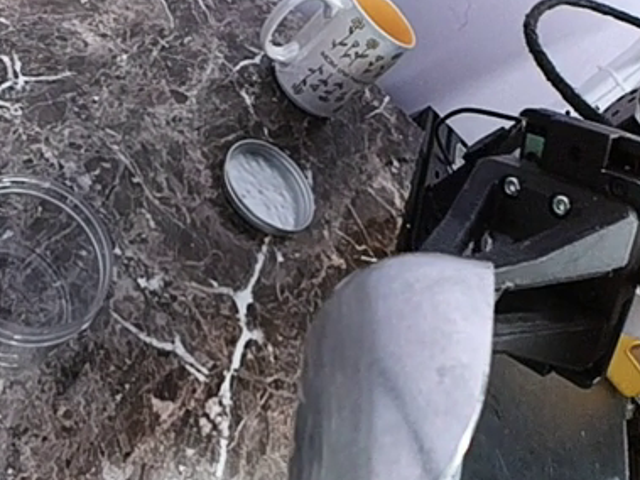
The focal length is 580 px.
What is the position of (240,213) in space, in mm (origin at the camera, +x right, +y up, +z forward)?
(-59, 20, 430)

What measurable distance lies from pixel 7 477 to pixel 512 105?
0.73 m

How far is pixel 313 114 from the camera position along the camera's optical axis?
1.850ft

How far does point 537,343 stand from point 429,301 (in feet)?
0.31

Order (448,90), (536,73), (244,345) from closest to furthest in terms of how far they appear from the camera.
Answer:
(244,345), (536,73), (448,90)

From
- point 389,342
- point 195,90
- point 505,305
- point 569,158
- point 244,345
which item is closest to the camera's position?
point 389,342

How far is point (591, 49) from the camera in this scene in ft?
2.20

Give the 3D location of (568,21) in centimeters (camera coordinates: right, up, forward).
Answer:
(31.9, 27.4, 65.7)

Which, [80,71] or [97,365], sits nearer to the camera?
[97,365]

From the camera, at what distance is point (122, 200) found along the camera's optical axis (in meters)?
0.36

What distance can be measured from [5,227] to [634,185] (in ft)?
1.01

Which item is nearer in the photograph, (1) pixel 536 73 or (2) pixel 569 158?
(2) pixel 569 158

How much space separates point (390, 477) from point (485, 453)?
1.535ft

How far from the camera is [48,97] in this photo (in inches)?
14.17

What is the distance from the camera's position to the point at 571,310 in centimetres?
18.7

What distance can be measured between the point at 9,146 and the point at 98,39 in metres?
0.14

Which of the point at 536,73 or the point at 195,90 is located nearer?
the point at 195,90

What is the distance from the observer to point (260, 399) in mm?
361

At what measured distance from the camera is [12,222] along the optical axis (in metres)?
0.30

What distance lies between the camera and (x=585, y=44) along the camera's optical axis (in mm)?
669

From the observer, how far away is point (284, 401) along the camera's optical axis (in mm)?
374

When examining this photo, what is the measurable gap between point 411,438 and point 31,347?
9.87 inches

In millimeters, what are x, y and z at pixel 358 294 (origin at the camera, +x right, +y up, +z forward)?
(7, -10, 111)
